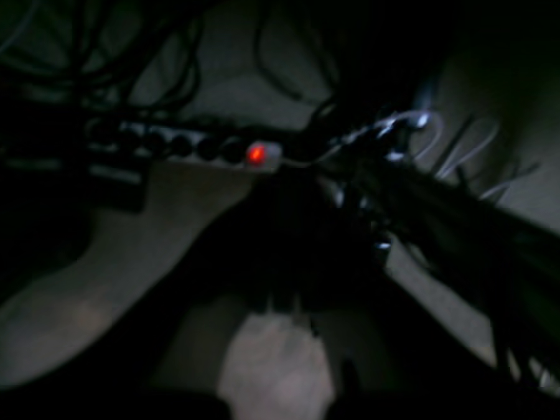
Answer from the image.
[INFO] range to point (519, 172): 7.9 inches
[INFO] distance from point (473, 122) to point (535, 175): 2.0 inches
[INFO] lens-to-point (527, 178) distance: 7.9 inches
